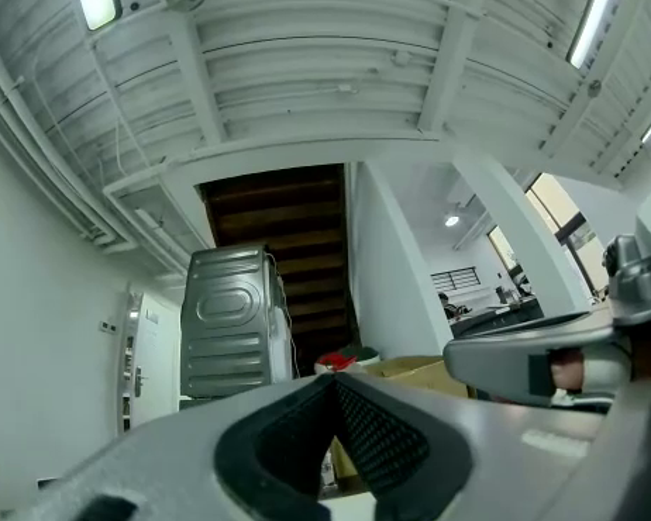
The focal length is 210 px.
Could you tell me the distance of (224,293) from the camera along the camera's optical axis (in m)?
1.050

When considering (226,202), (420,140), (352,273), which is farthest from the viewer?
(352,273)

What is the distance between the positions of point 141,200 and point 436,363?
2453 millimetres

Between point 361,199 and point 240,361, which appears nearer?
point 240,361

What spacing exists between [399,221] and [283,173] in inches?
43.07

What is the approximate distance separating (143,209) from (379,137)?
6.556 ft

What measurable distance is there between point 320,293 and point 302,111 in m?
1.779

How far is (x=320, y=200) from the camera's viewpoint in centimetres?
190.6

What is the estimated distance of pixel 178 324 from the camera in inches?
105.00

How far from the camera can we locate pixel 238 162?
1.399 meters

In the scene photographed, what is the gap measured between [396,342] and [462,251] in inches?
278.66

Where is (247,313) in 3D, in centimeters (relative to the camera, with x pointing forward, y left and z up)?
(100.3, 38.9, -26.1)

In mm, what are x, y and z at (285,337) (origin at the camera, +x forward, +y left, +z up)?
(1106, 220, -419)

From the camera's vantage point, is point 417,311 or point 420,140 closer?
point 417,311

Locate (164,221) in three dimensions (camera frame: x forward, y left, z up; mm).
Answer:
(1779, 1566, 393)

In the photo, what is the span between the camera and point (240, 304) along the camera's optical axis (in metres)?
1.024

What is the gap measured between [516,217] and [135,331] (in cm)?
358.9

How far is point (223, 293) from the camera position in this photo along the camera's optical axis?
1.049 metres

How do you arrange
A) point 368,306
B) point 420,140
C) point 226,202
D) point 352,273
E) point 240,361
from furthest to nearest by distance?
1. point 352,273
2. point 368,306
3. point 226,202
4. point 420,140
5. point 240,361

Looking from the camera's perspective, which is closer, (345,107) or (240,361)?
(240,361)

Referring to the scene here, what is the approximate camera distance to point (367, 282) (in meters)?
2.014

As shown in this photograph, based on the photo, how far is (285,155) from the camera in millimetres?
1431

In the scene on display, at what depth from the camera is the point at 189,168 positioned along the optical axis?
4.369ft
